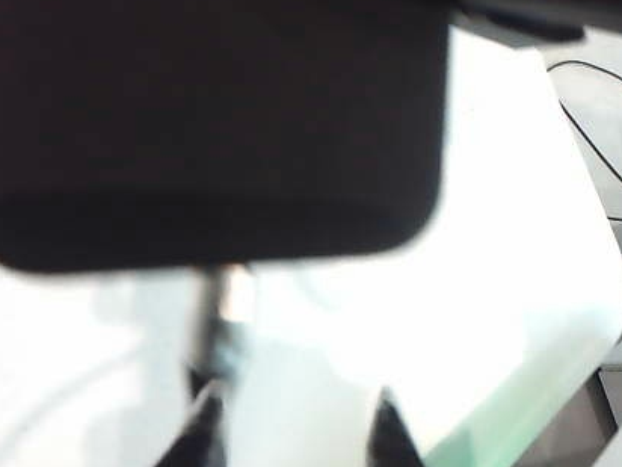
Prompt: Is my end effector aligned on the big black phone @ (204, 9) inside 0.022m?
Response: no

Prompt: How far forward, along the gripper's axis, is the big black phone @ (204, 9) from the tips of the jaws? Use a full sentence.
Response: The big black phone @ (204, 9) lies ahead of the gripper tips, along the gripper axis, by 4.0cm.

